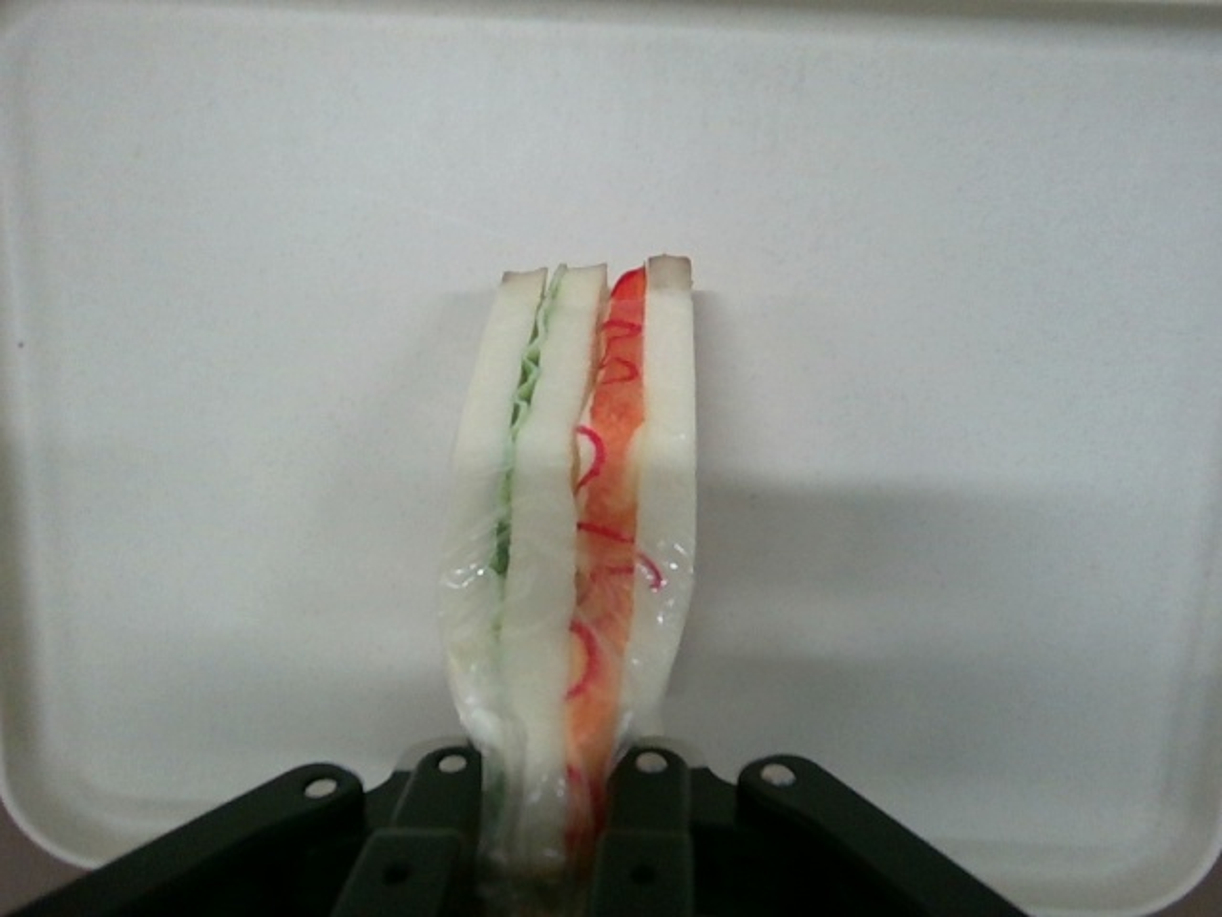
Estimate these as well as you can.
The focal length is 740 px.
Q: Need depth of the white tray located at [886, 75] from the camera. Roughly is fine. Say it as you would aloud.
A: twenty centimetres
